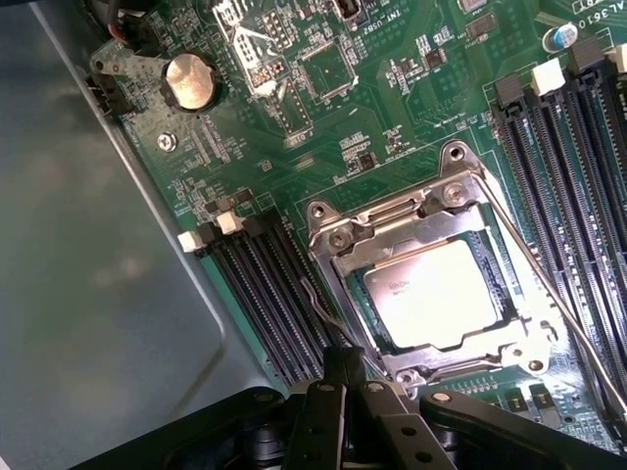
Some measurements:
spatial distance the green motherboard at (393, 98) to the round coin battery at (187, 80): 3.0 inches
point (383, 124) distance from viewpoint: 5.5 inches
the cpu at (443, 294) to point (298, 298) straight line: 2.4 inches
